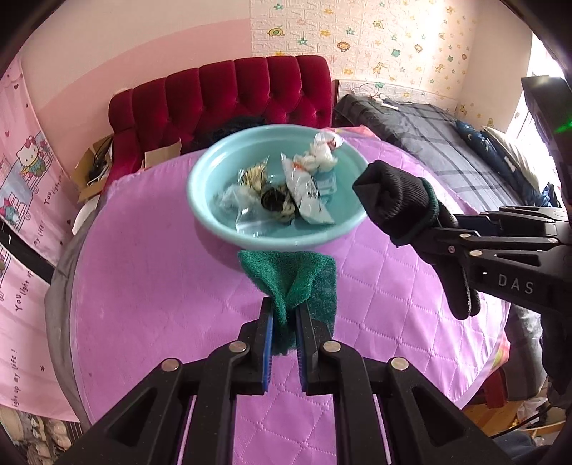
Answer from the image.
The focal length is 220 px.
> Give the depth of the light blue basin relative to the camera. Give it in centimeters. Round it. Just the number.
30
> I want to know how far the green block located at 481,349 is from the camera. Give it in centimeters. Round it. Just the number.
no green block in view
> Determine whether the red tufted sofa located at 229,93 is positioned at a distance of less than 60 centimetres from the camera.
no
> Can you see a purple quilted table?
yes
